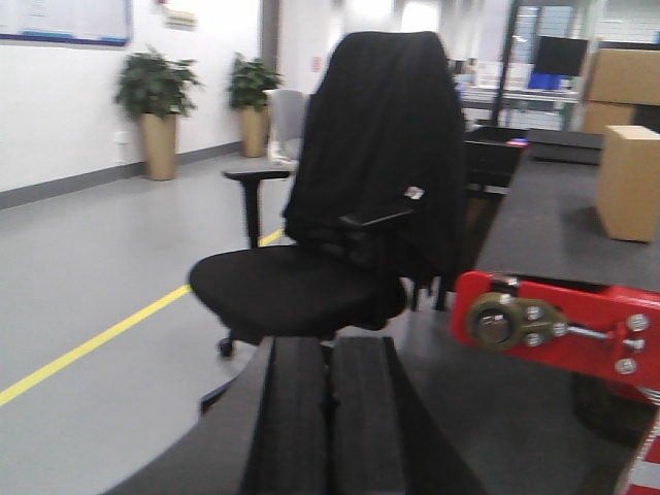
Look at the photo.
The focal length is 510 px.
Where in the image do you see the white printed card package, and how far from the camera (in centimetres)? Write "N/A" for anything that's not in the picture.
N/A
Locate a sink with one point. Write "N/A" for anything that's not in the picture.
N/A
